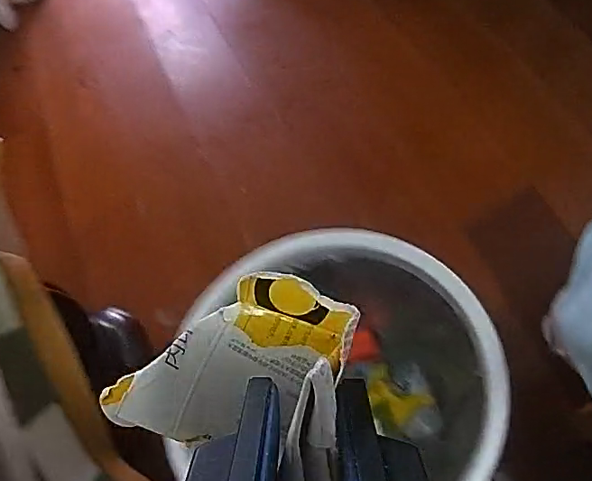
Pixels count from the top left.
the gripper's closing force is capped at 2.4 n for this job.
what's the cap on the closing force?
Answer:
the closing force is capped at 2.4 n.
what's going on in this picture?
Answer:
a gripper is holding a torn yellow and white piece of packaging over a round white-rimmed bin on a reddish-brown wood floor.
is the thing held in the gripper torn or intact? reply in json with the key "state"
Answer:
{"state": "torn"}
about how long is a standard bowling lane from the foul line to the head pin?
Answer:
it's about 18.3 metres, or 60 feet.
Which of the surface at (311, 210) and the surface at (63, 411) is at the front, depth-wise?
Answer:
the surface at (63, 411)
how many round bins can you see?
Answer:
there is one round bin.
